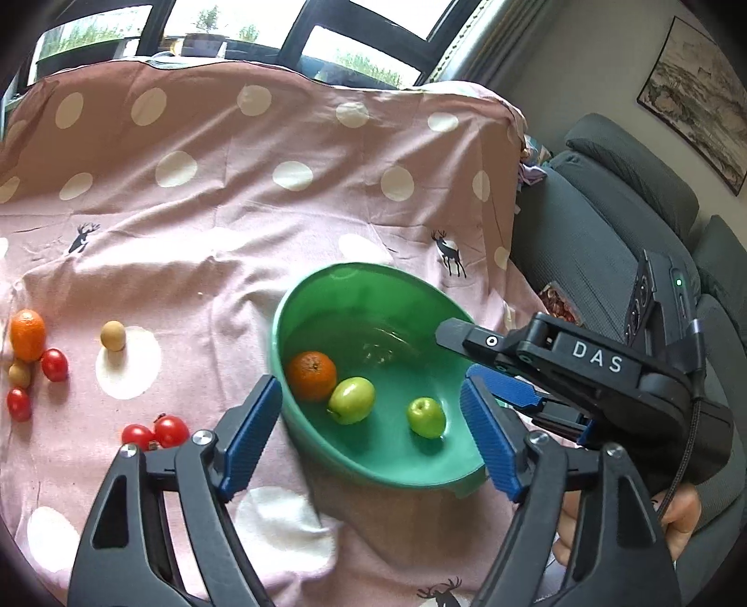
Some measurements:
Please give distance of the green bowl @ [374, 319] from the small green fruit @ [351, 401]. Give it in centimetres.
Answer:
They're about 11.6 centimetres apart.
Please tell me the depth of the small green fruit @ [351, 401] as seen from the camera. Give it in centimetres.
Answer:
Estimated at 21.6 centimetres.
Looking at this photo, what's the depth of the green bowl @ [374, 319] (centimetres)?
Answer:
The green bowl @ [374, 319] sits about 31.3 centimetres away.
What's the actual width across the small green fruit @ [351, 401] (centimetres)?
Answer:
I'd put it at 3.4 centimetres.
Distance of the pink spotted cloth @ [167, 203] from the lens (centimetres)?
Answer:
Depth: 28.0 centimetres.
